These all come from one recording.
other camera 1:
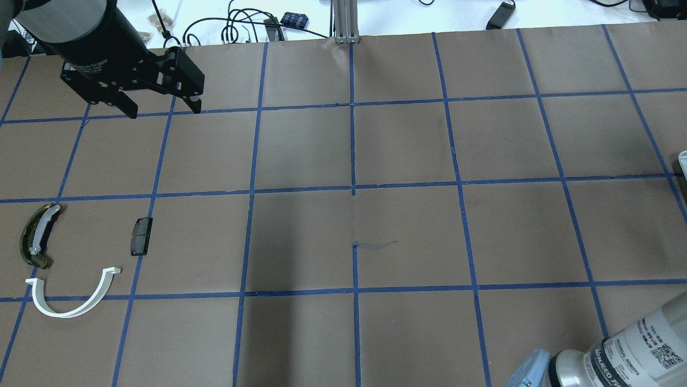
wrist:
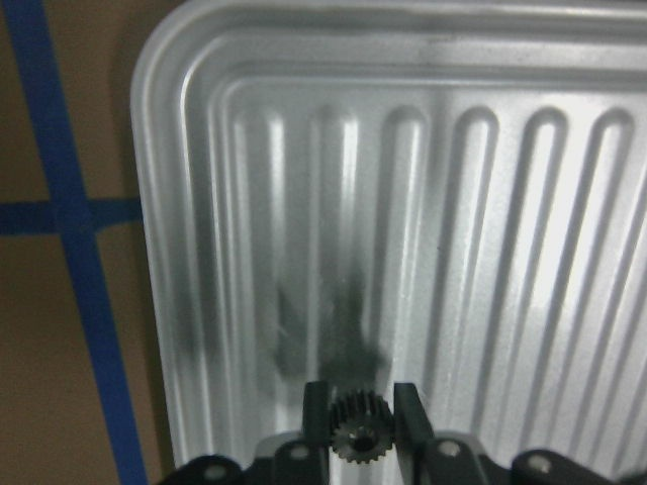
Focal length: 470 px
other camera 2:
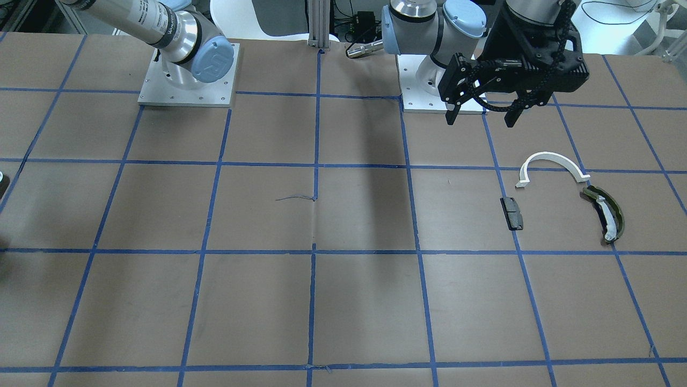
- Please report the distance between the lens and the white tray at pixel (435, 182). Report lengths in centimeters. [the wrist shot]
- 13.9 cm
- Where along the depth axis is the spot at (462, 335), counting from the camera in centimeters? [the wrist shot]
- 15.9 cm
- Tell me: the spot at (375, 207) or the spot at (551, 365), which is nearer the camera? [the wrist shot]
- the spot at (375, 207)
